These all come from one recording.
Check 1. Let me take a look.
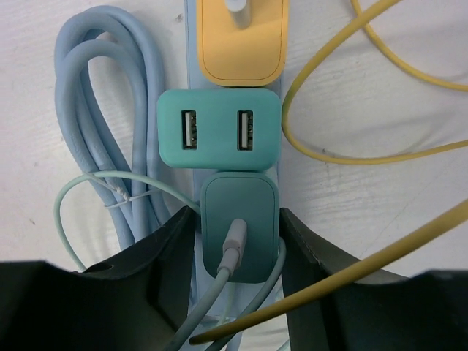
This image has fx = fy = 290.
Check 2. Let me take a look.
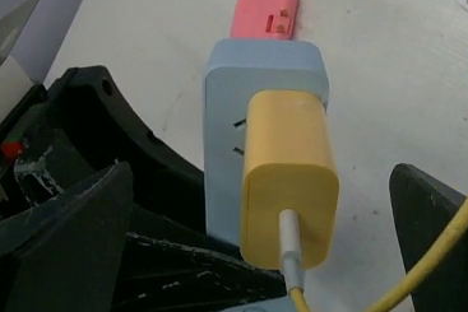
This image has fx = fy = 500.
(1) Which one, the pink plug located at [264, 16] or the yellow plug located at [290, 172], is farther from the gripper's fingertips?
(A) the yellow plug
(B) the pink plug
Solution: (B)
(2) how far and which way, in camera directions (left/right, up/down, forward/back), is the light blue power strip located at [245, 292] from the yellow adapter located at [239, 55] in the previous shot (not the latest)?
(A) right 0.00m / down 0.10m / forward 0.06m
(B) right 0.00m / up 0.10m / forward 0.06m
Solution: (A)
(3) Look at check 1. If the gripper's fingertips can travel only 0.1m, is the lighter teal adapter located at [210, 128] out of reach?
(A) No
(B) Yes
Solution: (A)
